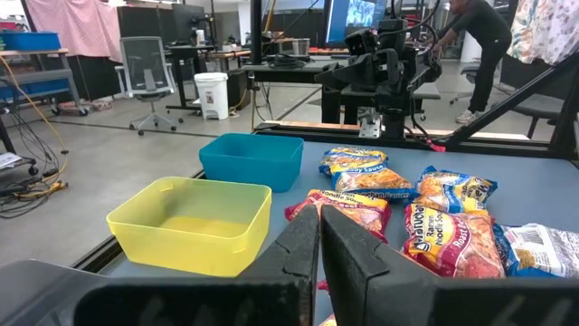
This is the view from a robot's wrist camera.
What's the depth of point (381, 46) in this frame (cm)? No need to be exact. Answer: 60 centimetres
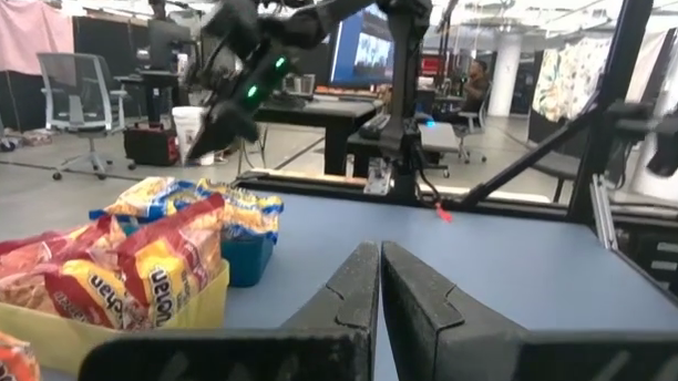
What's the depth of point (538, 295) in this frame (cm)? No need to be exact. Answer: 46 centimetres
